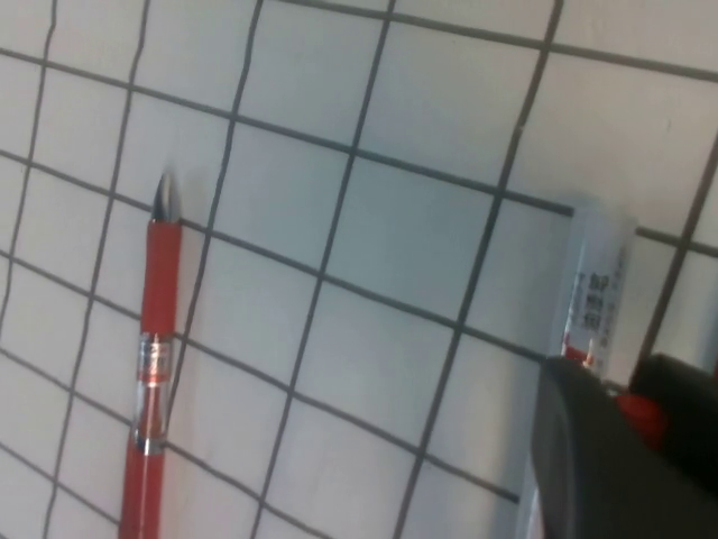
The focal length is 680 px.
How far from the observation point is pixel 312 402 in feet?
0.764

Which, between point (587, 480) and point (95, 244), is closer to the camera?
point (587, 480)

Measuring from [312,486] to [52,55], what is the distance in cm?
21.1

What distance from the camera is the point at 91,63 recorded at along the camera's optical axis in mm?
282

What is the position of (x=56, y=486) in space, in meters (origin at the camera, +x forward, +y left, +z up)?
(0.300, 0.129, -0.092)

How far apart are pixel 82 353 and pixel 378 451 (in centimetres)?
14.2

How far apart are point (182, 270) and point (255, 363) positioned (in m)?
0.048

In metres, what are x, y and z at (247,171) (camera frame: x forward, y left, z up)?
(0.245, 0.037, 0.038)

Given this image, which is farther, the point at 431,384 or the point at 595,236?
the point at 431,384

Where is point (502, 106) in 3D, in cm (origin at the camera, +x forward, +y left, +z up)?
(20.1, -4.5, 5.1)

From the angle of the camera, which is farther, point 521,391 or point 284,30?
point 284,30

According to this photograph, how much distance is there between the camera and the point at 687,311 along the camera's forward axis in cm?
17.8

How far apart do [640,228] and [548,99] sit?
0.045 m

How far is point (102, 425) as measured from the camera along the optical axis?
11.23 inches

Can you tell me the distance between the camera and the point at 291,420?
24.0 centimetres

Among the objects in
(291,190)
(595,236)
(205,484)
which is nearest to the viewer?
(595,236)

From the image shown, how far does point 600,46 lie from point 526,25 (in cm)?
2.2

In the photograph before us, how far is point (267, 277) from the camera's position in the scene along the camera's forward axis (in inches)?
9.54

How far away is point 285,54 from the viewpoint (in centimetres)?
23.7

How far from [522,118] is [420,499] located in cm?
12.2

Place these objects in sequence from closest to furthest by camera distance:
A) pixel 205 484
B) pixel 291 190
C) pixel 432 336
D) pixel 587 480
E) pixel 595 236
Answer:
pixel 587 480
pixel 595 236
pixel 432 336
pixel 291 190
pixel 205 484

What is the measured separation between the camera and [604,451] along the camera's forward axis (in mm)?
82

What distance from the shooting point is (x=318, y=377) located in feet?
0.764
